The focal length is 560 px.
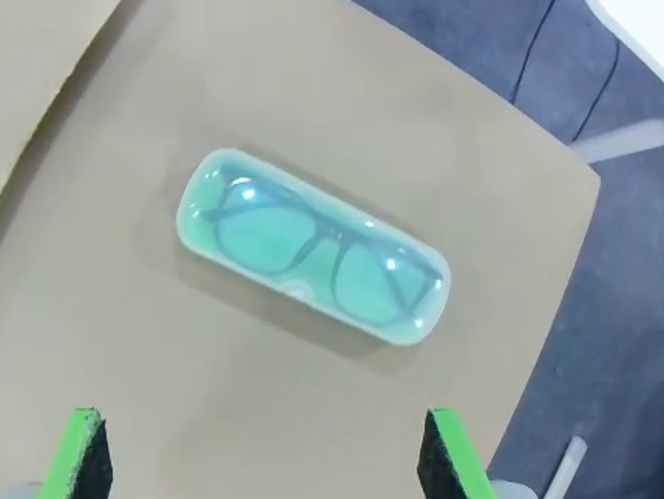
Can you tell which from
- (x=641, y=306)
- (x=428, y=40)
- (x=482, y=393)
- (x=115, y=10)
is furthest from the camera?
(x=641, y=306)

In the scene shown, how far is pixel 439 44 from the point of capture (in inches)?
53.43

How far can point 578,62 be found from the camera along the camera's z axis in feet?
4.880

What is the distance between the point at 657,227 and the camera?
151.6 centimetres

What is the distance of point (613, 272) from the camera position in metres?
1.454

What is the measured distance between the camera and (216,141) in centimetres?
31.9

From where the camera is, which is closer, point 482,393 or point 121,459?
point 121,459

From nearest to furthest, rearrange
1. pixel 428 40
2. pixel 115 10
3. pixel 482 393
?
1. pixel 115 10
2. pixel 482 393
3. pixel 428 40

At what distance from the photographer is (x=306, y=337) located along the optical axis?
327 millimetres

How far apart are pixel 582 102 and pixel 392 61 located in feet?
4.459

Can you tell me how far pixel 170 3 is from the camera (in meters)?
0.315

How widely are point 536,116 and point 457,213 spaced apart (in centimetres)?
122.0

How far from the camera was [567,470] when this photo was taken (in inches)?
53.92

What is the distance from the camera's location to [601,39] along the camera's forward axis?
1.523m

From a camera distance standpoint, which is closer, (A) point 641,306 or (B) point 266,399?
(B) point 266,399

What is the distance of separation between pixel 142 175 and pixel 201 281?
0.231 feet

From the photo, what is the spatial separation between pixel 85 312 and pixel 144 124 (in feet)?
0.374

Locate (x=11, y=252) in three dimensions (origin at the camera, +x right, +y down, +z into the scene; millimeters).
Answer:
(-183, 0, 283)

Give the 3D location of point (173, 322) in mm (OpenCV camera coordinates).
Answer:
(-90, 41, 306)

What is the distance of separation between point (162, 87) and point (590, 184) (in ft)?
1.018

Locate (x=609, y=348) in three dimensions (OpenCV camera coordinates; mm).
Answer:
(792, 270, 1438)

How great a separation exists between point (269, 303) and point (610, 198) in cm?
142.9
